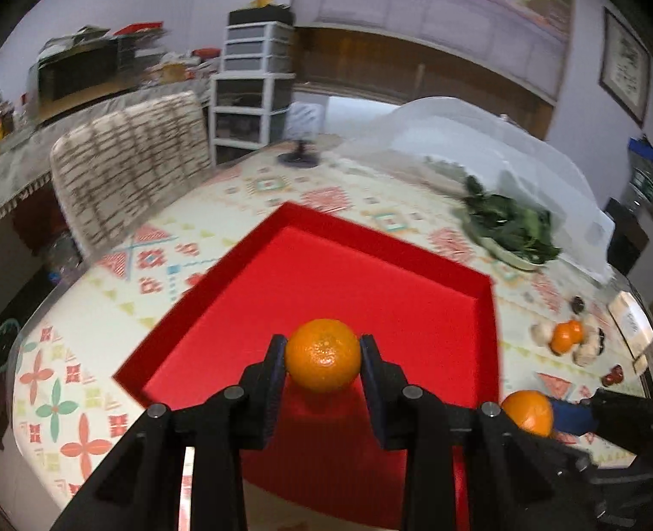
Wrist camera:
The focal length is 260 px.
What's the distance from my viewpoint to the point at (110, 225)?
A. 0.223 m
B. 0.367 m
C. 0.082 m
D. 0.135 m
B
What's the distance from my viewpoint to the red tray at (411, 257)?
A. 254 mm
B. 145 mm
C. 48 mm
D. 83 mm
A
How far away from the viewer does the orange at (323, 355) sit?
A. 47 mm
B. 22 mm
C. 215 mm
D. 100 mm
D
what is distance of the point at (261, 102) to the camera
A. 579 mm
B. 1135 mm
B
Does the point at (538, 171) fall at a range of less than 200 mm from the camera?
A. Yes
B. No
B
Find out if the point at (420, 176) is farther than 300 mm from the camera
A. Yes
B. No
A
